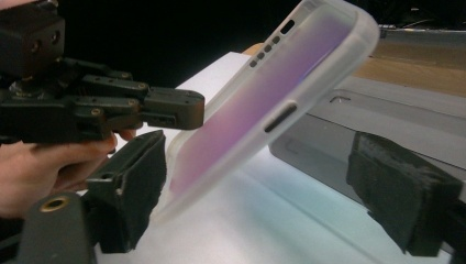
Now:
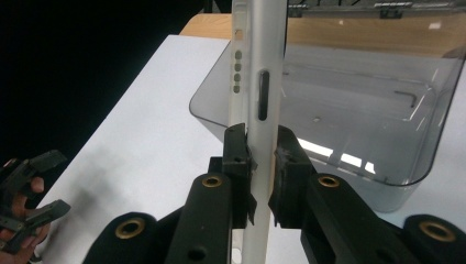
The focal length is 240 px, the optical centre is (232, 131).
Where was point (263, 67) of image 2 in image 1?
moved
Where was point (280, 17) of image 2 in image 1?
moved
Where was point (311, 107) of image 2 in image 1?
[373, 132]
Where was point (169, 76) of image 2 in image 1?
[222, 82]
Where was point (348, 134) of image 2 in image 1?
hidden
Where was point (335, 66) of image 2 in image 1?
[405, 101]
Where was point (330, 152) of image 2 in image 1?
hidden
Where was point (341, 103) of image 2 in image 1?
[410, 135]
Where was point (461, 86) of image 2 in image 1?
out of view
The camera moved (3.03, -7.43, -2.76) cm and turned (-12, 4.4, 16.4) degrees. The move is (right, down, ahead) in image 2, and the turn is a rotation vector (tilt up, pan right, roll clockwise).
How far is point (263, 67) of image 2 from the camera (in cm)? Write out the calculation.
Same point in image 1: it moved, so can't triangulate
Depth ≈ 7.6 cm
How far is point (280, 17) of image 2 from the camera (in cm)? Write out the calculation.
Same point in image 1: it moved, so can't triangulate
Depth ≈ 7.1 cm
